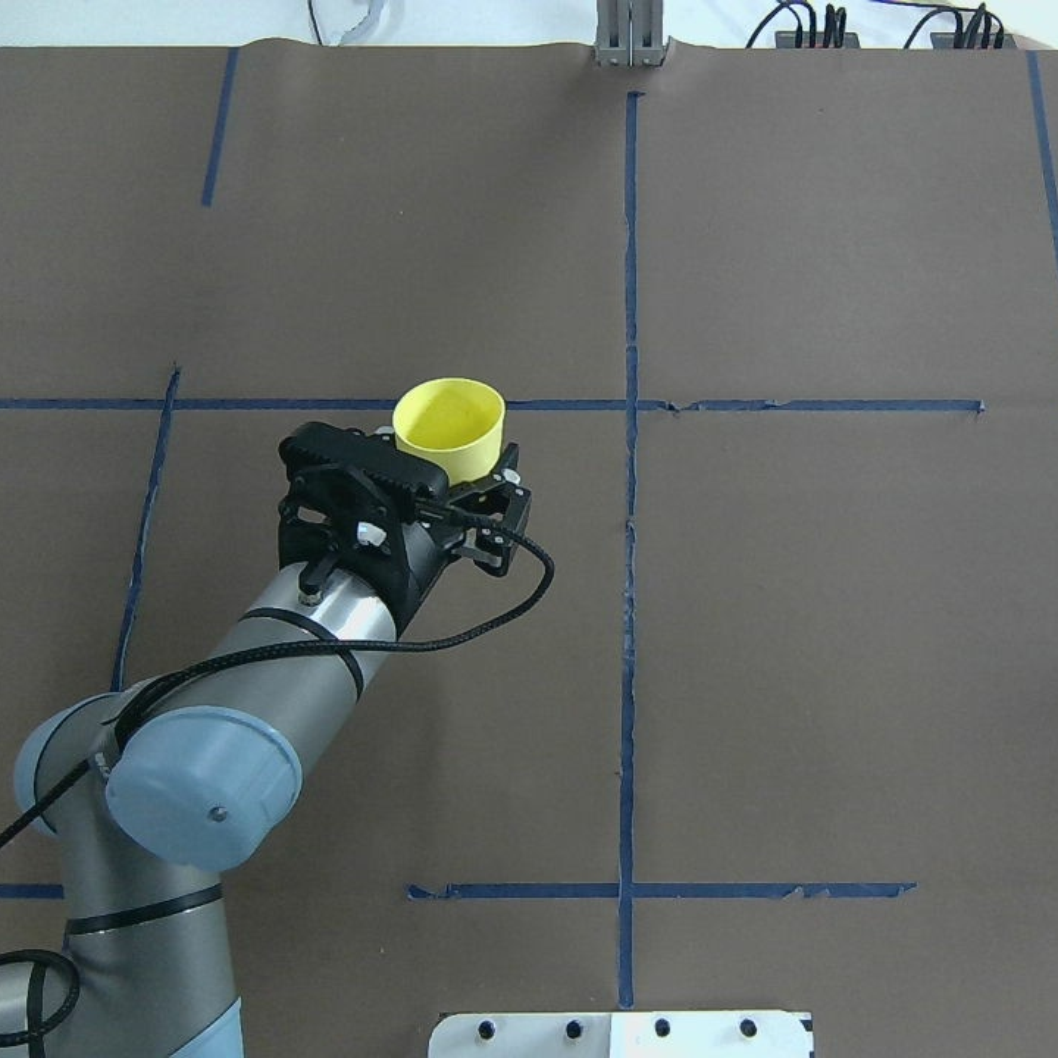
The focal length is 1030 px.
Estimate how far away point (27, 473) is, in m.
0.87
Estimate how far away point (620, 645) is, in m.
0.82
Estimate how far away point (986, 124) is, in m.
1.01
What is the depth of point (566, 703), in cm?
80.5
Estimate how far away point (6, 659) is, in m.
0.82
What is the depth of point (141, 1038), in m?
0.51
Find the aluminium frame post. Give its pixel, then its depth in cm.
(629, 33), 99.2 cm
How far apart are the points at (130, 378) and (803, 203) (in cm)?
63.1
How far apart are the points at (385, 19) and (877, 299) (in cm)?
68.7
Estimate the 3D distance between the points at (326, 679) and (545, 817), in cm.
30.7
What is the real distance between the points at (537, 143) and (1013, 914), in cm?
79.3
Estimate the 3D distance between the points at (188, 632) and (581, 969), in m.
0.41
